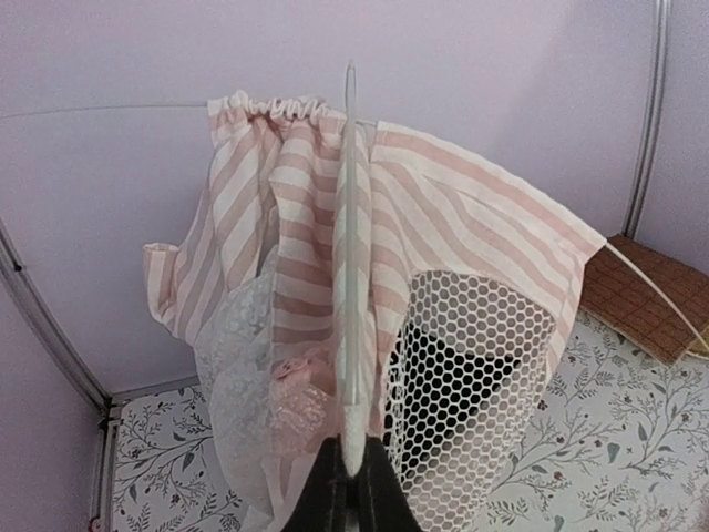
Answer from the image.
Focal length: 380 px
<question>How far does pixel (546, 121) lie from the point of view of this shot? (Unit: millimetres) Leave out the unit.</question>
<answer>540</answer>
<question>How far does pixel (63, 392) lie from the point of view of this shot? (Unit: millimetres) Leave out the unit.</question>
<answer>454</answer>
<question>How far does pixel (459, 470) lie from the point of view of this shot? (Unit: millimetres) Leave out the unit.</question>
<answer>154</answer>
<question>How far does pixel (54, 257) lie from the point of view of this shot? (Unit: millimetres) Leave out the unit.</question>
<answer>410</answer>
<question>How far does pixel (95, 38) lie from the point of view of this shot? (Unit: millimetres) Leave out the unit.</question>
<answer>304</answer>
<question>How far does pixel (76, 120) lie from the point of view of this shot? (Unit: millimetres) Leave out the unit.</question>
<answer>343</answer>
